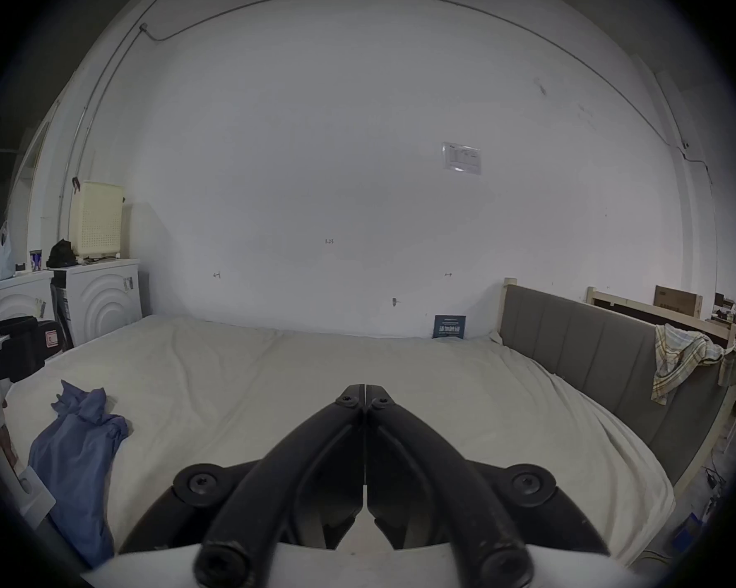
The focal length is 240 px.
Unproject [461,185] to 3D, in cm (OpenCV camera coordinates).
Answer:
(49.4, -56.9, 109.3)

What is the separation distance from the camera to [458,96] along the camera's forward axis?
39.02 inches

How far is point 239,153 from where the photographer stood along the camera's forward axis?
102.8 centimetres

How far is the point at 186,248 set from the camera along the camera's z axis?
1110mm

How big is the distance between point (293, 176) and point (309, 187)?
0.110 meters

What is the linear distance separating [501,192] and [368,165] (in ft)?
2.460

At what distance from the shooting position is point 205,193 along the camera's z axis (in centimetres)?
106.0

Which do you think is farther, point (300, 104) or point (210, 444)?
point (300, 104)

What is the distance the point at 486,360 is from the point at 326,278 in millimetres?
832

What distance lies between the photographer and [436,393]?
0.655 meters

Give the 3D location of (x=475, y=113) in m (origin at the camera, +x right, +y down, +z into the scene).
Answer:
(0.632, -1.049, 1.012)

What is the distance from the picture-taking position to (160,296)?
3.784ft

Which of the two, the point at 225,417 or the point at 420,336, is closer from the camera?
the point at 225,417

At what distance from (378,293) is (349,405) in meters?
1.086

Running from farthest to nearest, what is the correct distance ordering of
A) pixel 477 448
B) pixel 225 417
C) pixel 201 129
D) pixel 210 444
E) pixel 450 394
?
pixel 201 129 > pixel 450 394 > pixel 225 417 > pixel 477 448 > pixel 210 444

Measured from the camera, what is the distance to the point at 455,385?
0.695 metres

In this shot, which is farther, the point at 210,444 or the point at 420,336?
the point at 420,336

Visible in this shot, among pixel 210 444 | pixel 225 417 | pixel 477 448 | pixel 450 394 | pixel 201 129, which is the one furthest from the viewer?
pixel 201 129

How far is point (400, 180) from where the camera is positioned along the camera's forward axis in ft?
3.559

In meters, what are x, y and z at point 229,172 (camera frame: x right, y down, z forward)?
(-0.767, -0.675, 1.045)

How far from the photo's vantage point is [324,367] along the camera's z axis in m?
0.799

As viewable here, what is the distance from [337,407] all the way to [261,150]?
4.499 feet

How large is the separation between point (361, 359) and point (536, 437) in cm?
66.3
